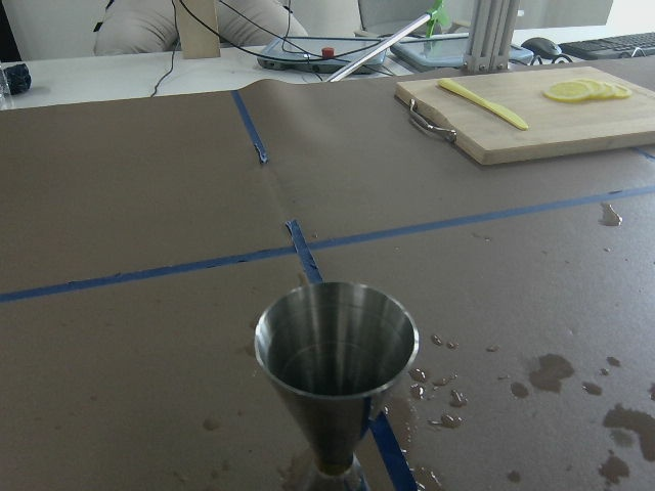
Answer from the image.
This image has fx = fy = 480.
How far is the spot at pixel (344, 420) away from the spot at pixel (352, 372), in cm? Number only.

2.9

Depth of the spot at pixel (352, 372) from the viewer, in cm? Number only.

16.5

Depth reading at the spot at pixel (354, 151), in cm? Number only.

51.2

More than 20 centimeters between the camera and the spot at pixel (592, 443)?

Yes

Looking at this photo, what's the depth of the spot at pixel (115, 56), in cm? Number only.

120.8

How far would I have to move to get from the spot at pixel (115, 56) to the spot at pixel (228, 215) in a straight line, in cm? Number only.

103.0

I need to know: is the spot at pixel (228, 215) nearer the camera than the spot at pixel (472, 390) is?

No

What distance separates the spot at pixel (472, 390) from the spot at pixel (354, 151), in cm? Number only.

31.3

